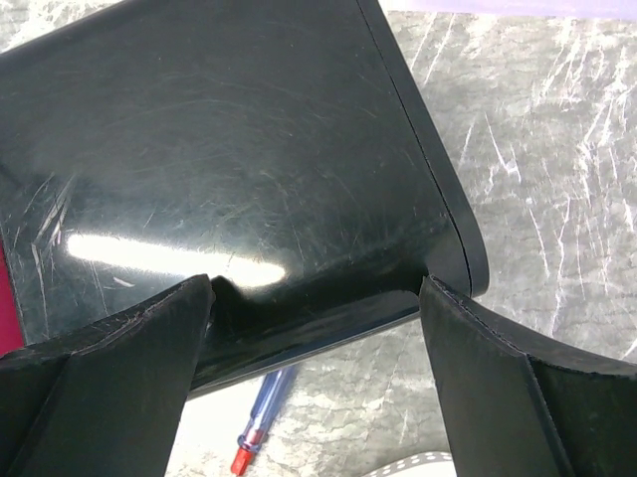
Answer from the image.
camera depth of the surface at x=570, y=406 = 2.2 in.
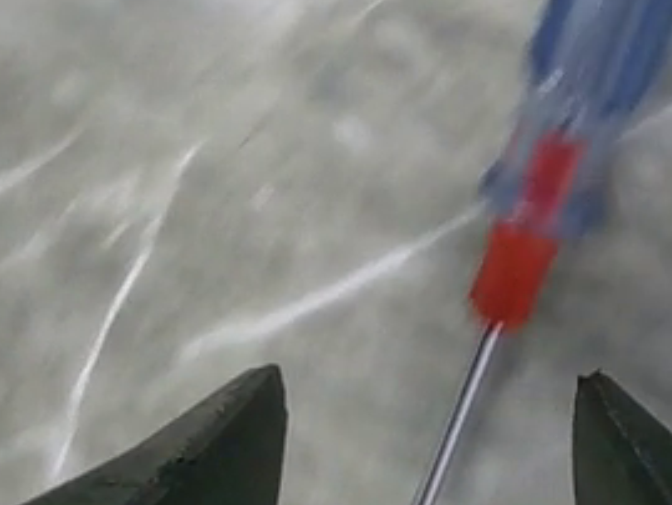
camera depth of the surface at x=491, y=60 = 6.6 in.
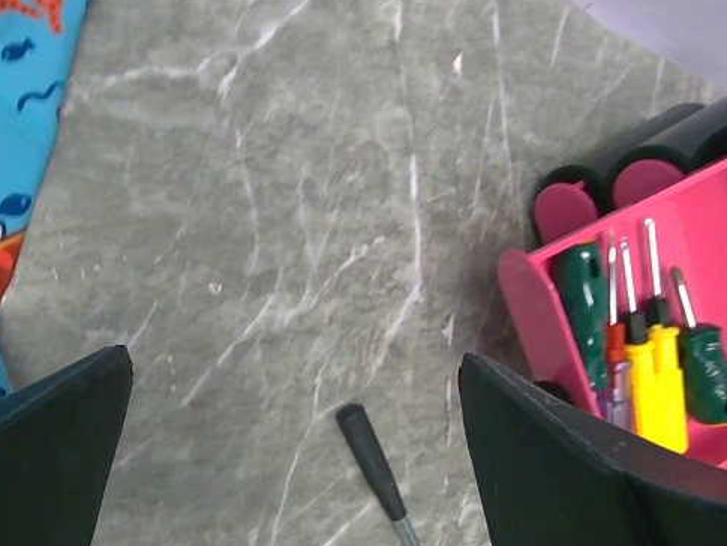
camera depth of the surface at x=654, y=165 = 15.7 in.
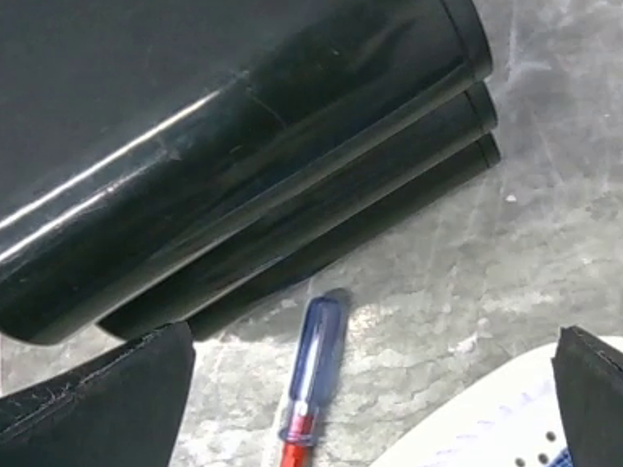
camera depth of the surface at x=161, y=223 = 8.5 in.
